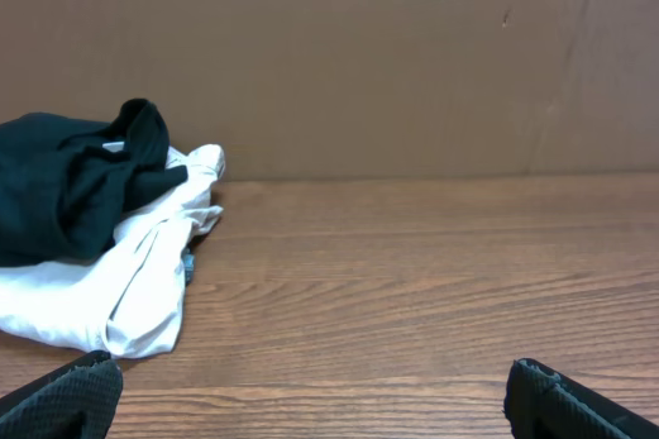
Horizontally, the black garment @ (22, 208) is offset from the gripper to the left.
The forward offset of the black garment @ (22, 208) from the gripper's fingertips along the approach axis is 20.9cm.
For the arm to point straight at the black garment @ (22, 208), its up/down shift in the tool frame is 4.8cm down.
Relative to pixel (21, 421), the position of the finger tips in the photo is higher.
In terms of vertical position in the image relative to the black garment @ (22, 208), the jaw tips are further down.
